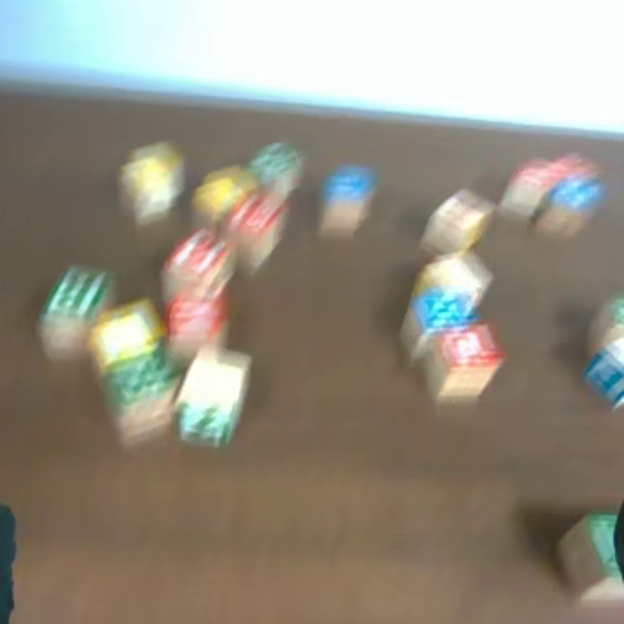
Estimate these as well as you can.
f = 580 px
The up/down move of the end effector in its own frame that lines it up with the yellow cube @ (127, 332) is 8 cm down.
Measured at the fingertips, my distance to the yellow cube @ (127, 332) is 26 cm.
